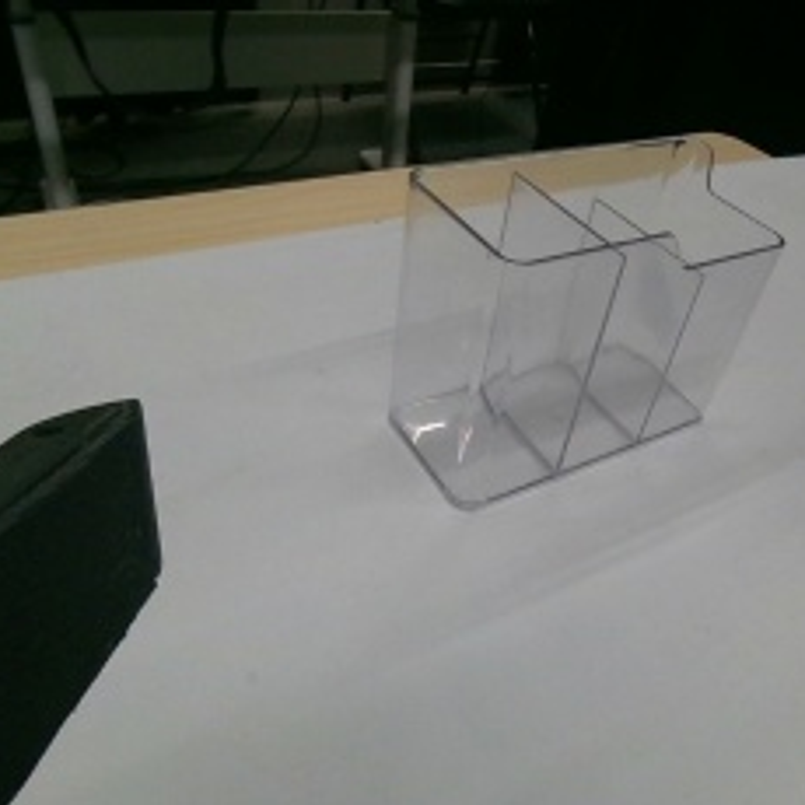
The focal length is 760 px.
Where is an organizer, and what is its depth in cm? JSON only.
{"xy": [582, 267], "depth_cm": 21.7}
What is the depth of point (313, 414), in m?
0.298
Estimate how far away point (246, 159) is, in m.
1.833
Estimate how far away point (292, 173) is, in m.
1.817
